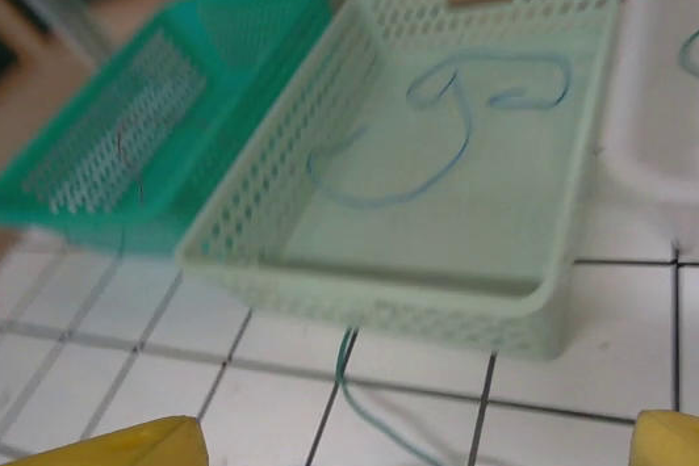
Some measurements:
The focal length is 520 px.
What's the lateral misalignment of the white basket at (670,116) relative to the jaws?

16.6 cm to the right.

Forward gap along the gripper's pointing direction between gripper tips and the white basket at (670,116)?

Approximately 26.4 cm.

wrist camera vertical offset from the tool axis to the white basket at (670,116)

0.2 cm up.

